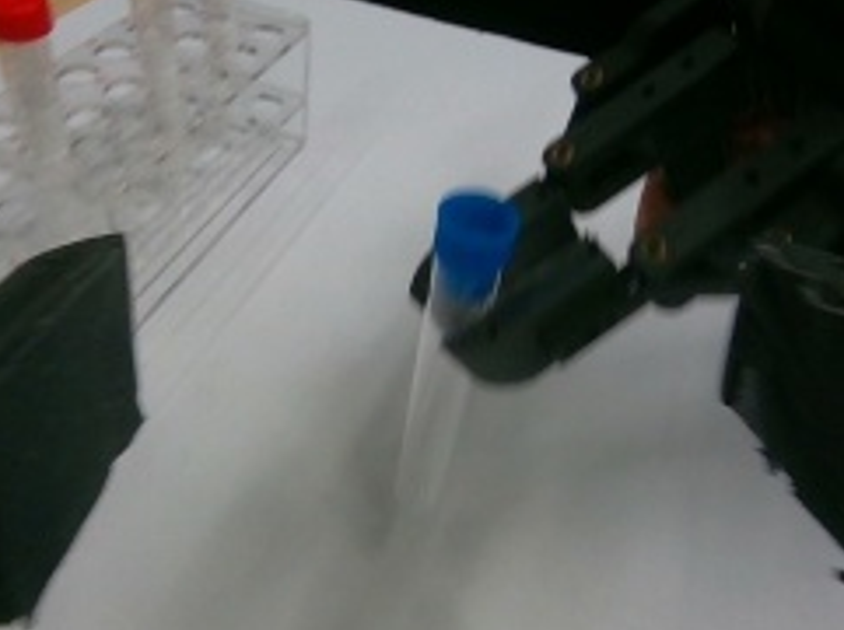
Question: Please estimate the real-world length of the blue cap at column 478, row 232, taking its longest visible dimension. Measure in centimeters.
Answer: 2.2 centimeters.

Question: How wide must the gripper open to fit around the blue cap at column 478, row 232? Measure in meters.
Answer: 0.015 meters.

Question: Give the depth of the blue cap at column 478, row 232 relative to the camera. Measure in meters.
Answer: 0.151 meters.

